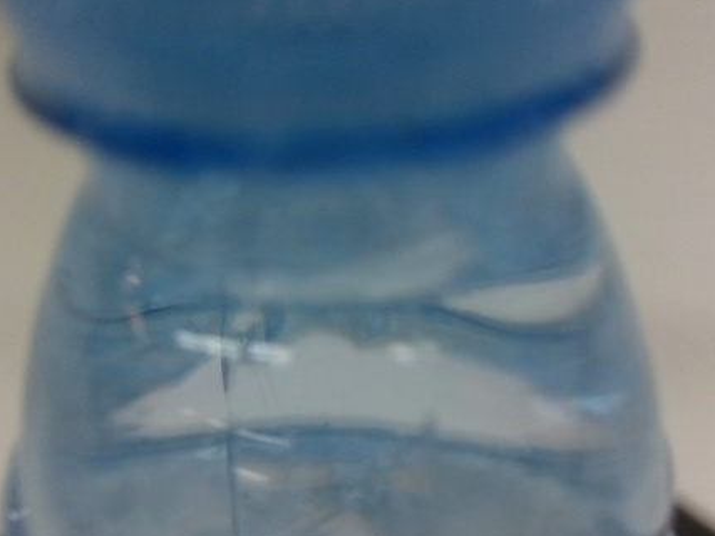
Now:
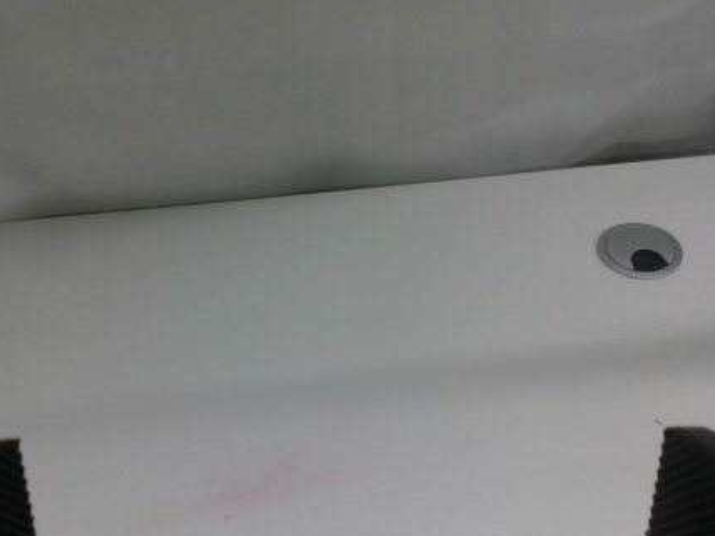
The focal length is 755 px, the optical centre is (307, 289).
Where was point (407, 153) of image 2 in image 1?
out of view
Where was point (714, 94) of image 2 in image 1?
out of view
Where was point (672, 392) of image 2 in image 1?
out of view
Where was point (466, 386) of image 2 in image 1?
out of view
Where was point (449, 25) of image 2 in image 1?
out of view
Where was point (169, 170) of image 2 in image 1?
out of view
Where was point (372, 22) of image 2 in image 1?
out of view
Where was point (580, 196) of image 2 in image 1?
out of view
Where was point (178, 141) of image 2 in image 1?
out of view
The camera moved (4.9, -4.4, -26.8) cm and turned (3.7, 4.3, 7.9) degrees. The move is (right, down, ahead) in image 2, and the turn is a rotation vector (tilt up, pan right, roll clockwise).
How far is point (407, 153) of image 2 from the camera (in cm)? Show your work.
Match in image 1: out of view, so can't triangulate
Estimated depth: about 60.7 cm
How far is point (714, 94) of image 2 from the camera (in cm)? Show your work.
Match in image 1: out of view, so can't triangulate
Estimated depth: about 60.0 cm
